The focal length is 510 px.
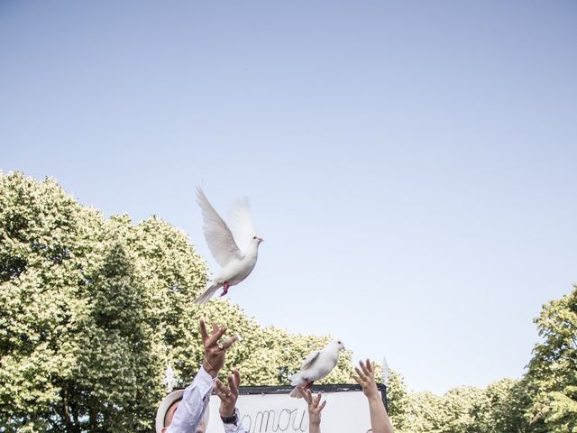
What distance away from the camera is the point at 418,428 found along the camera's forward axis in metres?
52.2

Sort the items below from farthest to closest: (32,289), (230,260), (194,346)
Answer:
(194,346) > (32,289) > (230,260)

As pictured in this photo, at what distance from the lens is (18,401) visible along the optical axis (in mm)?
17000

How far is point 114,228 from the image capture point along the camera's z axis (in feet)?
76.4

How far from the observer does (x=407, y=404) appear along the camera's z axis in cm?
3981

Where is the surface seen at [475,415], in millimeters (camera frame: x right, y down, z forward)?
(18766, 19941, 50844)

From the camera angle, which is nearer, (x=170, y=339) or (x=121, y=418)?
(x=121, y=418)

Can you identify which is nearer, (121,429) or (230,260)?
(230,260)

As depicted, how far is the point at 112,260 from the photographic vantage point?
2048 centimetres

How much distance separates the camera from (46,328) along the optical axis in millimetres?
18875

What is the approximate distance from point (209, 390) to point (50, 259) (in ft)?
64.9

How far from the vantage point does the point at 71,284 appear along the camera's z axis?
66.0 ft

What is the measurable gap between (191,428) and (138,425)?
66.2 ft

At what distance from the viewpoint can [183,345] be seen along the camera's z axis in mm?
24969

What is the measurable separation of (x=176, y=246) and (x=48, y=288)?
838 centimetres

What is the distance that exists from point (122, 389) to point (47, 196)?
835 centimetres

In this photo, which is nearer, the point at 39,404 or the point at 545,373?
the point at 39,404

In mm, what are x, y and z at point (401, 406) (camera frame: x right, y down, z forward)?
(8539, 14322, 38250)

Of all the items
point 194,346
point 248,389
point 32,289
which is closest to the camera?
point 248,389

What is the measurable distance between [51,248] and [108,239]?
2682mm

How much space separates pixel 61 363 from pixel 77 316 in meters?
1.81

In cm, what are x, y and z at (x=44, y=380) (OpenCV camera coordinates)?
(-842, 565, 1750)

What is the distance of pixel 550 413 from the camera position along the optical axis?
25.1 metres
